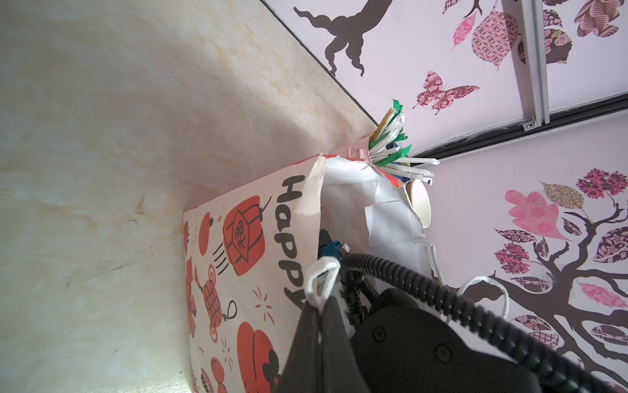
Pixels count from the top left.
The sideways correction needed to align the end effector with the red-and-white paper bag at pixel (245, 255) is 49 mm left.
Depth-wise, along the approach, the red-and-white paper bag at pixel (245, 255) lies in front of the fingers by 54 mm.
